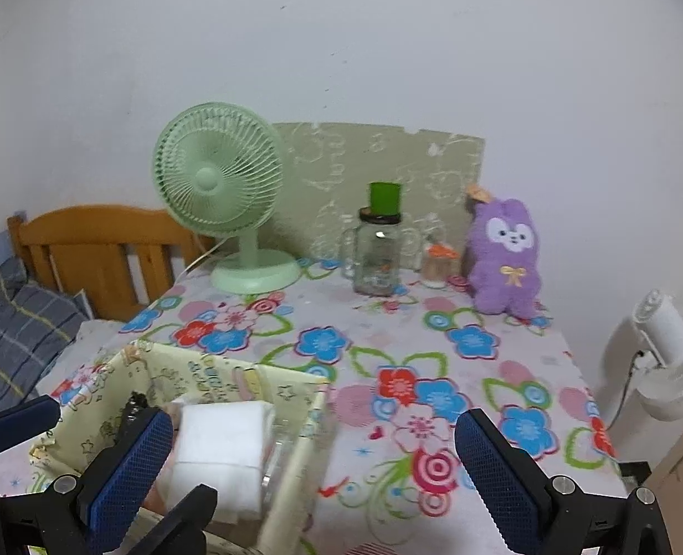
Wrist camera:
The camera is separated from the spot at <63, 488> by 5.1 centimeters.
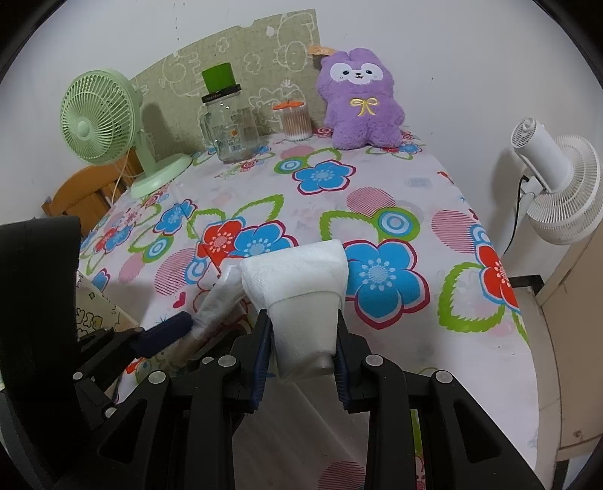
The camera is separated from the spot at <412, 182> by 25.4 centimeters.
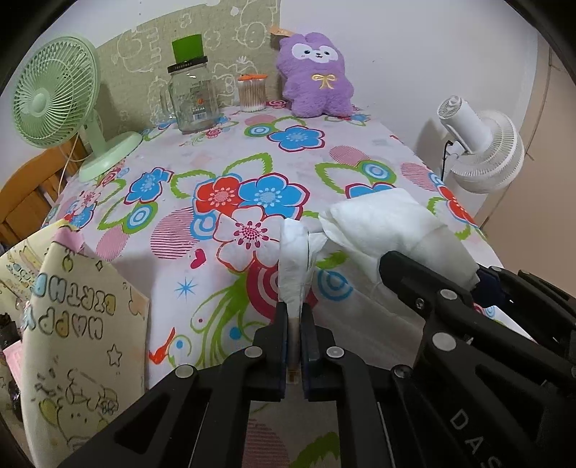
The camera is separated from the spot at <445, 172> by 49.6 centimeters.
